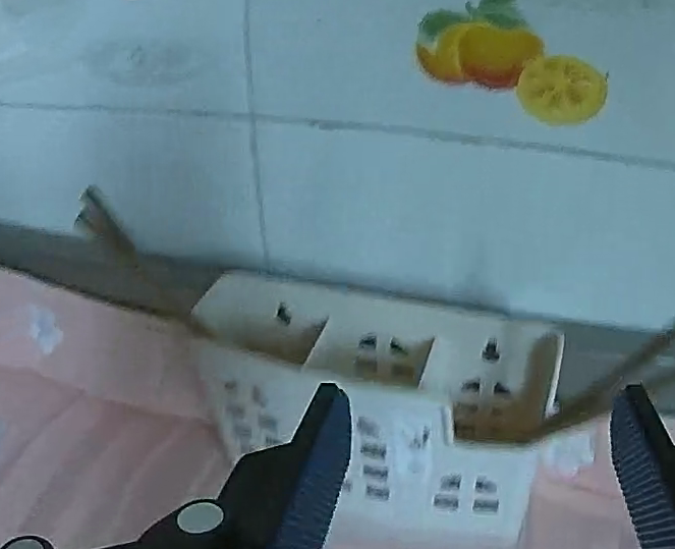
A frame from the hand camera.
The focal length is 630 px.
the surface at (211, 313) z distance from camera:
357mm.
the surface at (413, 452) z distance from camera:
311mm.
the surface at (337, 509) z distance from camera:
363mm.
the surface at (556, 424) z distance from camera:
267mm.
